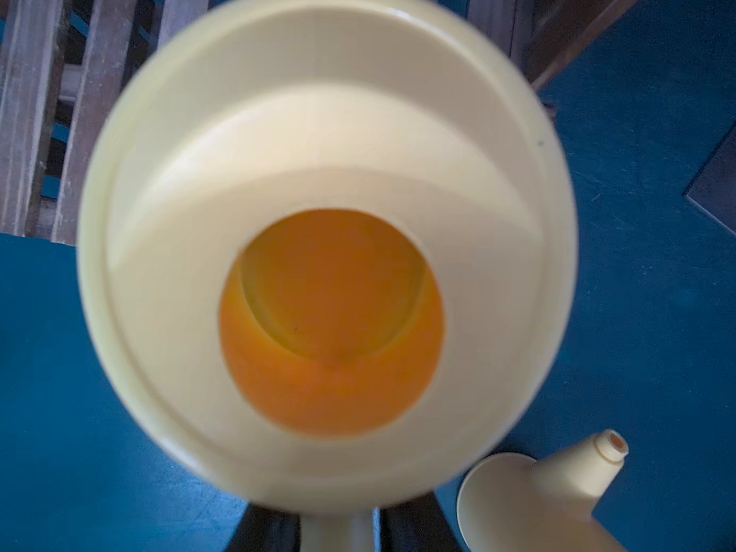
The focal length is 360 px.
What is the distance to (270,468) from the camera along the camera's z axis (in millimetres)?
64

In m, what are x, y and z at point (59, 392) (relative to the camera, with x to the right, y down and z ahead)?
(-0.293, 0.103, 0.308)

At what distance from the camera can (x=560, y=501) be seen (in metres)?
0.268

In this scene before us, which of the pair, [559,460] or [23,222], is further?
[559,460]

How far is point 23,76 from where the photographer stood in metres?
0.165

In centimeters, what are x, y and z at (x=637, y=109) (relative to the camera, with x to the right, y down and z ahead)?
(24.6, -14.4, 35.8)

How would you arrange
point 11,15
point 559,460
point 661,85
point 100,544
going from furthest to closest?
point 661,85 > point 100,544 > point 559,460 > point 11,15

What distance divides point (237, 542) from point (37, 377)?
0.383 m

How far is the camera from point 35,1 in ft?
0.539

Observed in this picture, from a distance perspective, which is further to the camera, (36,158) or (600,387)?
(600,387)

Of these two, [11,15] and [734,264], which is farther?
[734,264]

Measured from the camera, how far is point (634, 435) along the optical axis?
0.361 meters

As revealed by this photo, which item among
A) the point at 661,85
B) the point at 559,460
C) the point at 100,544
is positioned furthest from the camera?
the point at 661,85

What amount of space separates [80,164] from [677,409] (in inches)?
19.56

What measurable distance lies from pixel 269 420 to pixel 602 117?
40.4 centimetres

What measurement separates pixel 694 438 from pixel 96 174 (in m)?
0.479

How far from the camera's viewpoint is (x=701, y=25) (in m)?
0.363

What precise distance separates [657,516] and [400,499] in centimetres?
41.8

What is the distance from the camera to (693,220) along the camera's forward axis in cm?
36.3

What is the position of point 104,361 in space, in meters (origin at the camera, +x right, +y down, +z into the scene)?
(-0.047, 0.014, 0.059)

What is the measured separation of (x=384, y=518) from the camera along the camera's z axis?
0.249ft

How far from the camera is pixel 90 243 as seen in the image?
58 mm

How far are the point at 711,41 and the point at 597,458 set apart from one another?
37.1 cm
